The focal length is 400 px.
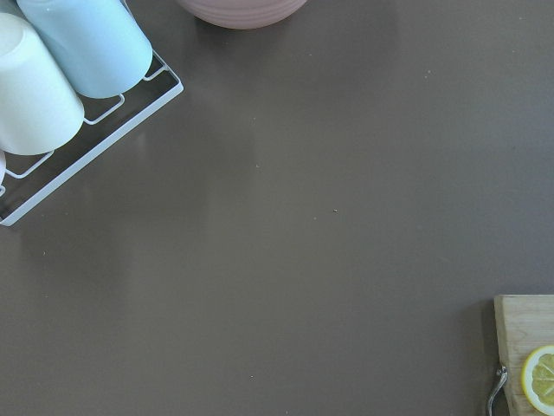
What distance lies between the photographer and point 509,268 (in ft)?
1.257

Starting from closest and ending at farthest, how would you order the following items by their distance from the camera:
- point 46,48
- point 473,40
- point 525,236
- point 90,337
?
point 46,48, point 90,337, point 525,236, point 473,40

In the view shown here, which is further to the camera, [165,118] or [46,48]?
[165,118]

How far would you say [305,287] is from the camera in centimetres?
37.7

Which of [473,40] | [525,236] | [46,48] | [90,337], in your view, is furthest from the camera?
[473,40]

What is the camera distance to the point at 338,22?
1.435 feet

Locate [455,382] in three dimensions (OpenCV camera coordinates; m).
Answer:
(0.160, 0.155, 0.361)

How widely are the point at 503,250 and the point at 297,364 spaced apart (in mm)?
225

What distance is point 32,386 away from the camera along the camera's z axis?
14.04 inches

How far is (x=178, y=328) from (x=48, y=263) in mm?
139

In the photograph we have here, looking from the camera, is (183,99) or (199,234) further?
(183,99)

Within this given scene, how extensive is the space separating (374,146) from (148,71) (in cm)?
23.9

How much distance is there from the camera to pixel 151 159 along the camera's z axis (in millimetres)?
402

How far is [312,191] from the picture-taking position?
398 mm

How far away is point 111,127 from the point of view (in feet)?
1.307

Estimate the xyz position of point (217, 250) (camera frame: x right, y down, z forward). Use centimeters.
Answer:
(-5.7, 3.9, 38.4)

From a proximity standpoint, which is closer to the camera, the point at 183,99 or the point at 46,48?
the point at 46,48

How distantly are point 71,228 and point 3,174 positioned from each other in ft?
0.301

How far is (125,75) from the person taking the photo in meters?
0.306

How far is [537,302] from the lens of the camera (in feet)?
1.187

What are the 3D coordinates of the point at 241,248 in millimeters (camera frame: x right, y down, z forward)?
(-35, 36, 385)

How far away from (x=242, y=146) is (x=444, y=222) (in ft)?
0.697

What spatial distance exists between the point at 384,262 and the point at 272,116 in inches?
7.22
